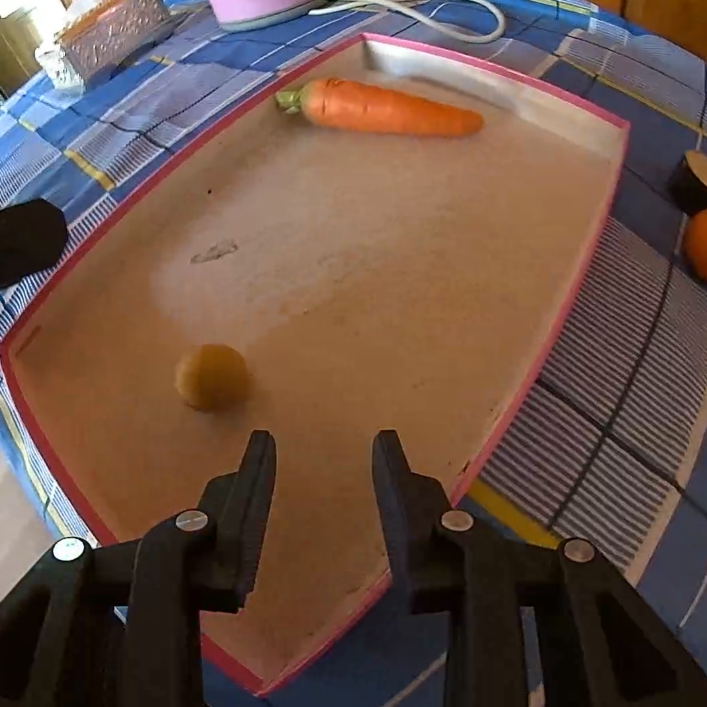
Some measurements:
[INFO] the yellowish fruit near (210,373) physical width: 1.1 inches
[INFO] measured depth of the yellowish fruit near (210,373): 5.5 inches
